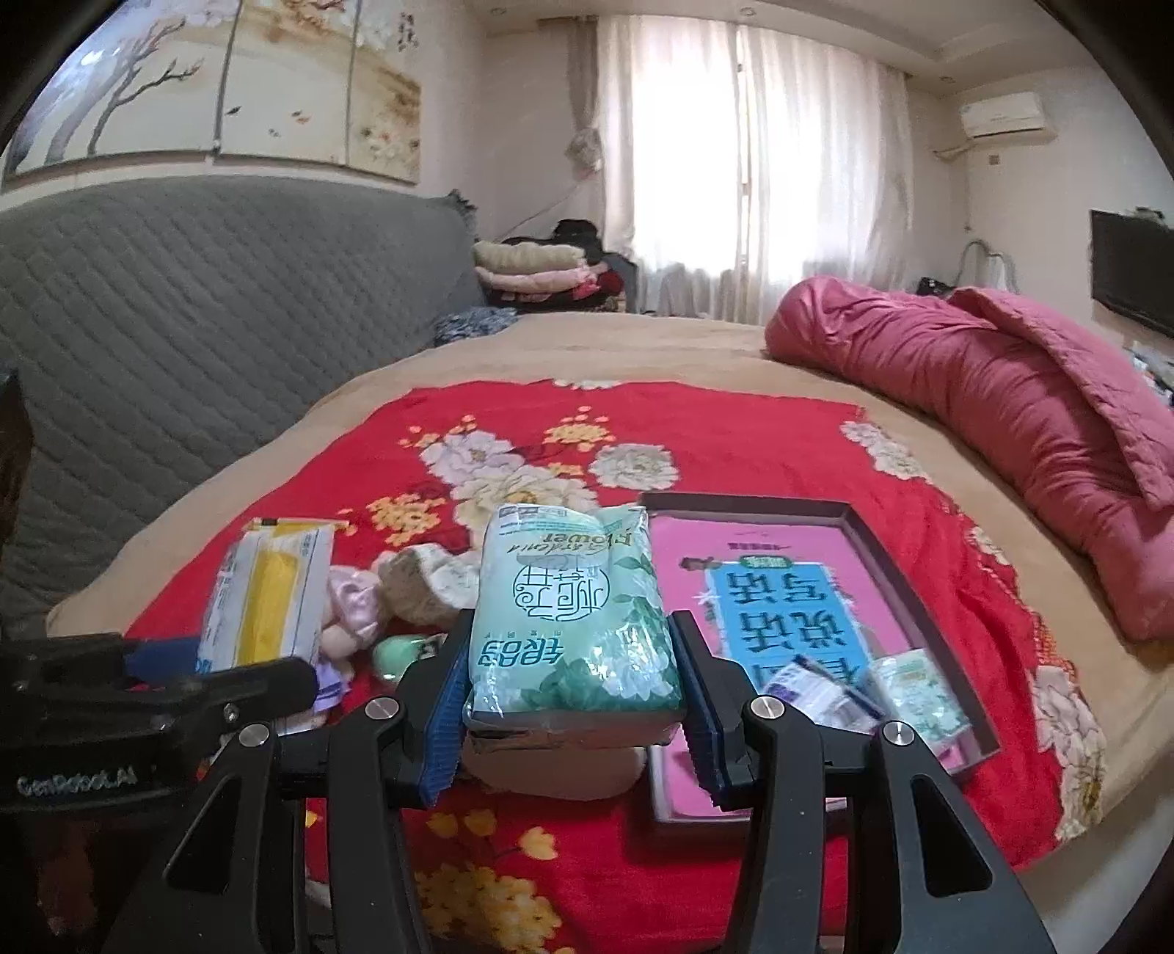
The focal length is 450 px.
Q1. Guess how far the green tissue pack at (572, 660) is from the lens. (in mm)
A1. 96 millimetres

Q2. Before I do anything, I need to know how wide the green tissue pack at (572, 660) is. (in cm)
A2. 5 centimetres

